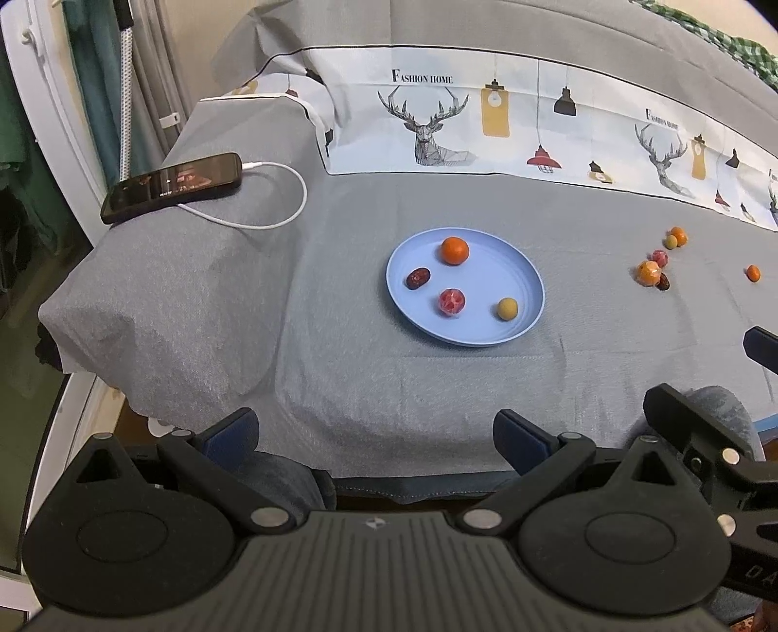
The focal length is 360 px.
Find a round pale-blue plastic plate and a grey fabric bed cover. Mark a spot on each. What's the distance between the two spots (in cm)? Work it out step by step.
Round pale-blue plastic plate: pixel (515, 277), depth ≈ 45.6 cm
Grey fabric bed cover: pixel (340, 379), depth ≈ 38.1 cm
Offset in the image plane ≈ 25.4 cm
Depth offset = 45.6 − 38.1 = 7.5 cm
Straight-line distance = √(offset in the image plane² + depth offset²) = √(25.4² + 7.5²) = 26.5 cm
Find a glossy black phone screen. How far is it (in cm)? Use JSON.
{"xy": [175, 187], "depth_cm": 31.7}
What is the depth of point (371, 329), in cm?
41.8
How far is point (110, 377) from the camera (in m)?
0.255
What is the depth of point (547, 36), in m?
0.523
